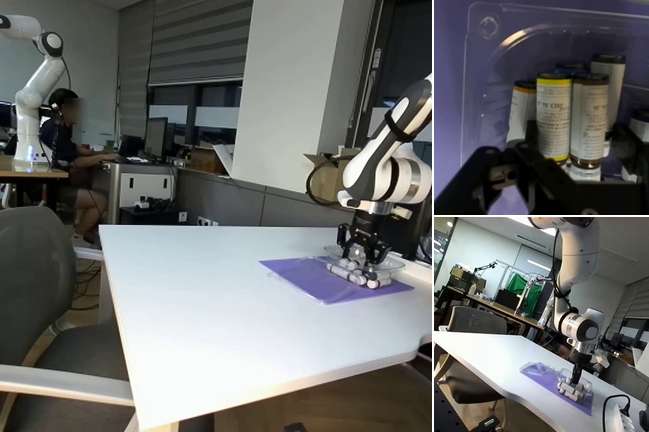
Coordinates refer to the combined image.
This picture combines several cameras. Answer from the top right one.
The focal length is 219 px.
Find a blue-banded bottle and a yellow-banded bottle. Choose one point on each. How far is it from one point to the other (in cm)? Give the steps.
Blue-banded bottle: pixel (569, 71), depth ≈ 15.8 cm
Yellow-banded bottle: pixel (553, 119), depth ≈ 14.6 cm
Gap across the image ≈ 3.7 cm
Depth gap = 15.8 − 14.6 = 1.2 cm
Total distance = √(gap across the image² + depth gap²) = √(3.7² + 1.2²) = 3.9 cm
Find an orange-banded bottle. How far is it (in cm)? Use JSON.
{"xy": [520, 113], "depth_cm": 16.8}
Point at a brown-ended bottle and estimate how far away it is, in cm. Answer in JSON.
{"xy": [588, 131], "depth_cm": 14.7}
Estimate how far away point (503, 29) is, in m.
0.182
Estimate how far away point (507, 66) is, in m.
0.188
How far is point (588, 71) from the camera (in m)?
0.174
